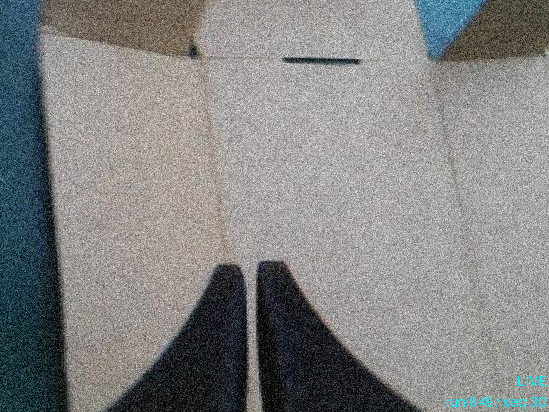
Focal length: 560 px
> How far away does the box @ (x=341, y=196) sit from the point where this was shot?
roughly 382 mm
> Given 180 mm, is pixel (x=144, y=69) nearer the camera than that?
no
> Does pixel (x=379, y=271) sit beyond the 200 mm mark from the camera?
yes
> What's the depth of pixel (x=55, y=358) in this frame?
roughly 297 mm
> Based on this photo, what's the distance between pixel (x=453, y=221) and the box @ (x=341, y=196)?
roughly 90 mm
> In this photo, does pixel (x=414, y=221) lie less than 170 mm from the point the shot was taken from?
no
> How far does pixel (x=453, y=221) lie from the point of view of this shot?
roughly 414 mm
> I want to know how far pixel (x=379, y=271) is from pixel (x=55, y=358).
roughly 206 mm
